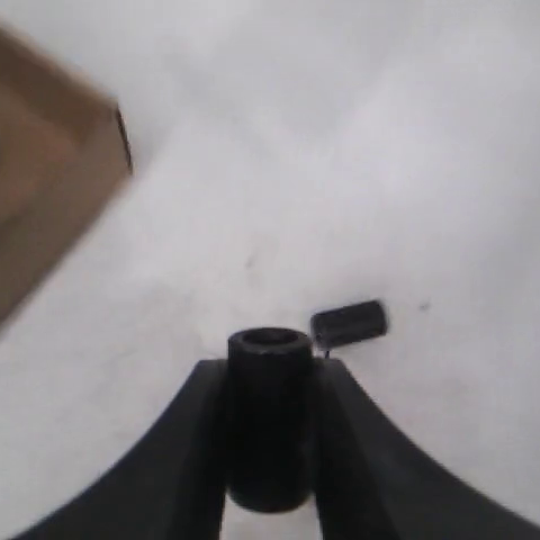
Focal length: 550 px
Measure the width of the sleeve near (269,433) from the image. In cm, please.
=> about 1.6 cm
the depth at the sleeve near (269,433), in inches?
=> about 4.1 in
